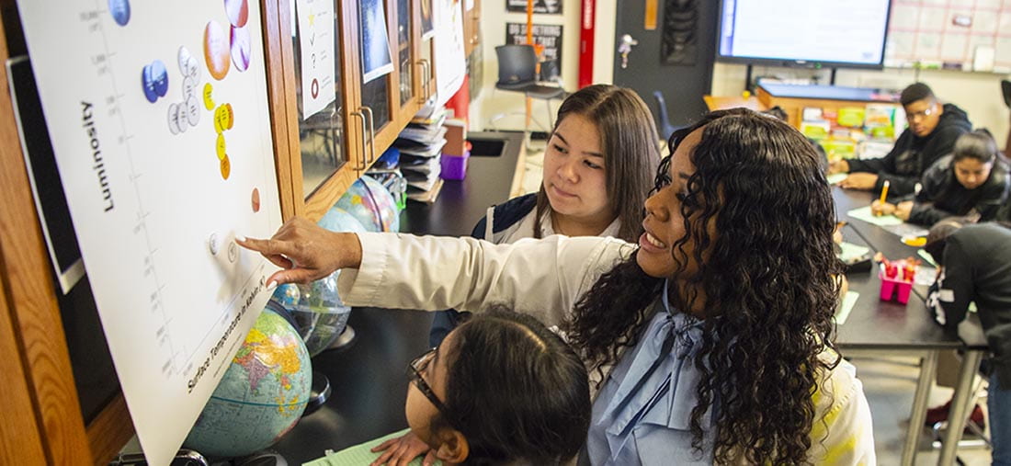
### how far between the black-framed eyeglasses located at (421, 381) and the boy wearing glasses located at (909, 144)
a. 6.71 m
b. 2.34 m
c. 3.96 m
c

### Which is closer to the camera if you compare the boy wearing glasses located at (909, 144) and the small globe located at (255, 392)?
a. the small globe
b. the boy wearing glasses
a

